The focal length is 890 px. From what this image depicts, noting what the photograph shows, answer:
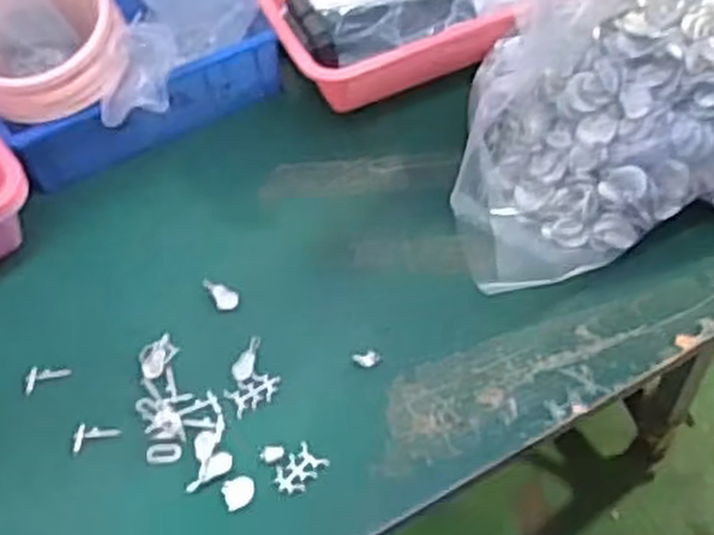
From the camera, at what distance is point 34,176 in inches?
33.94

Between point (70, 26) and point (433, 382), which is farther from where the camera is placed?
point (70, 26)

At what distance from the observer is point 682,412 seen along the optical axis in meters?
1.260

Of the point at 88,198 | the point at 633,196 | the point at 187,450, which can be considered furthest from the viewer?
the point at 88,198

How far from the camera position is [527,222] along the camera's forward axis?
789 mm

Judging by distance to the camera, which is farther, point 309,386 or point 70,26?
point 70,26

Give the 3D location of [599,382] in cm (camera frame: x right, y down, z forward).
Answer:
(19.2, 9.2, 70.8)

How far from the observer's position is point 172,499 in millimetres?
669

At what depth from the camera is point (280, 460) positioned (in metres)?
0.685

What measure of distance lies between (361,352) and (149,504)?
0.208m

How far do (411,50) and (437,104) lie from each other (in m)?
0.072

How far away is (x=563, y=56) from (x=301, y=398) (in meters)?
0.387

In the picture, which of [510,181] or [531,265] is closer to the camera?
[531,265]

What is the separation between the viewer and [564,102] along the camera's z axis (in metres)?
0.801

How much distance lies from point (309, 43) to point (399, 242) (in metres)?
0.224

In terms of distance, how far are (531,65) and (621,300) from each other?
219 mm

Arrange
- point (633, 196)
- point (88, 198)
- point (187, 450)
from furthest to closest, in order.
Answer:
point (88, 198)
point (633, 196)
point (187, 450)

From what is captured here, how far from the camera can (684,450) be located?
4.525ft

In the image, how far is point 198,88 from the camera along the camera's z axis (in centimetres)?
87.3

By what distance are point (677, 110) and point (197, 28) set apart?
491 millimetres

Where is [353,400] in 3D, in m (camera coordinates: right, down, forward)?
(-0.003, 0.108, 0.716)

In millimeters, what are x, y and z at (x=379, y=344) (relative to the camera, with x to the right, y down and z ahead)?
(19, 65, 742)

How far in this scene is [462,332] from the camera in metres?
0.743
